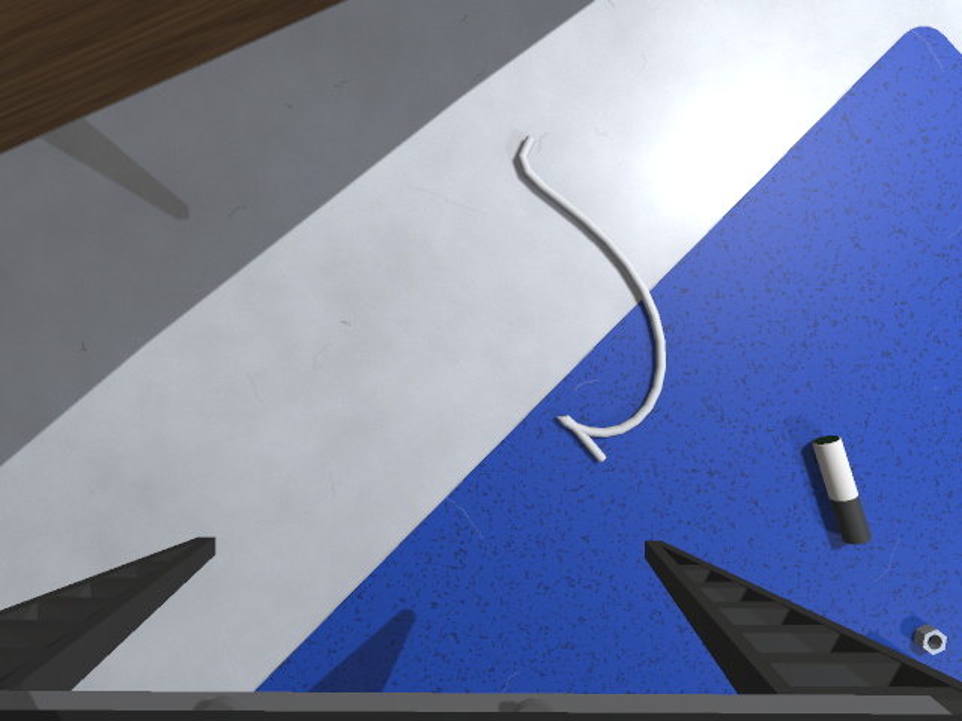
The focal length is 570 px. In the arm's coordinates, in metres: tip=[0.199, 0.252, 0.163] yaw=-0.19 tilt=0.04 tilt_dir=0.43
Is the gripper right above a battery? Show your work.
Battery: pixel (842, 490)
Where the gripper would land: (441, 462)
Offset right in the picture: about 0.163 m
Offset up in the picture: about -0.008 m
Picture right, in the arm's axes = (cos(yaw), sin(yaw)) = (cos(-0.19), sin(-0.19)) = (0.982, -0.189)
Picture up, in the arm's axes = (-sin(yaw), cos(yaw)) = (0.189, 0.982)
Move = offset right * picture right + offset up * picture up = 0.163 * (0.982, -0.189) + (-0.008) * (0.189, 0.982) = (0.159, -0.039) m
Goal = tip + move = (0.199, 0.252) + (0.159, -0.039) = (0.358, 0.213) m
Length of the move = sqrt(0.159^2 + (-0.039)^2) = 0.164 m
Lined up (within 0.02 m)? 0.164 >= 0.02, so no
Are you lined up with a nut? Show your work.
Nut: pixel (935, 640)
Where the gripper would land: (441, 462)
Offset right in the picture: about 0.211 m
Offset up in the picture: about -0.075 m
Picture right, in the arm's axes = (cos(yaw), sin(yaw)) = (cos(-0.19), sin(-0.19)) = (0.982, -0.189)
Picture up, in the arm's axes = (-sin(yaw), cos(yaw)) = (0.189, 0.982)
Move = offset right * picture right + offset up * picture up = 0.211 * (0.982, -0.189) + (-0.075) * (0.189, 0.982) = (0.193, -0.114) m
Goal = tip + move = (0.199, 0.252) + (0.193, -0.114) = (0.392, 0.138) m
Length of the move = sqrt(0.193^2 + (-0.114)^2) = 0.224 m
Lined up (within 0.02 m)? 0.224 >= 0.02, so no
